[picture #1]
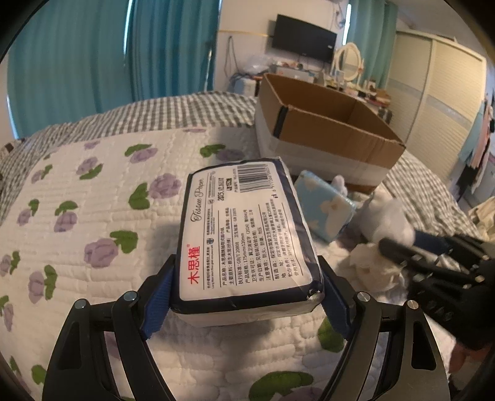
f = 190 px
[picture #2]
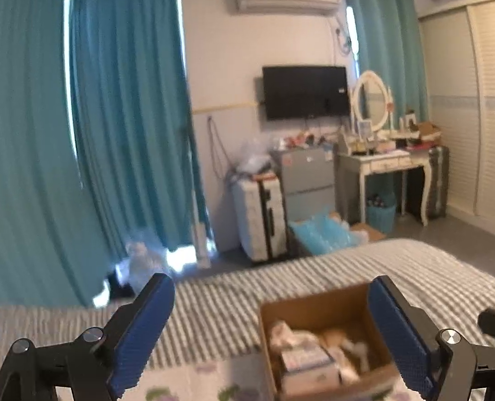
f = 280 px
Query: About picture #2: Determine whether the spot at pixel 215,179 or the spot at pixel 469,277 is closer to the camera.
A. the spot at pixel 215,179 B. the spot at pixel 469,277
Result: B
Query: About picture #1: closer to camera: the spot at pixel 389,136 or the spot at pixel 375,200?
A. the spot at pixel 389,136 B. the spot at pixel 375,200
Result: B
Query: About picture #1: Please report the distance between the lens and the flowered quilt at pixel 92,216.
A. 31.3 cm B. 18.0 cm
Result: B
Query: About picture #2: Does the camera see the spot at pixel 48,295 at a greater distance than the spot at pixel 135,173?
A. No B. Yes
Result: A
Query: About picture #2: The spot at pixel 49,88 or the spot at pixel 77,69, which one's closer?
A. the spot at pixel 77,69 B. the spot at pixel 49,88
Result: B
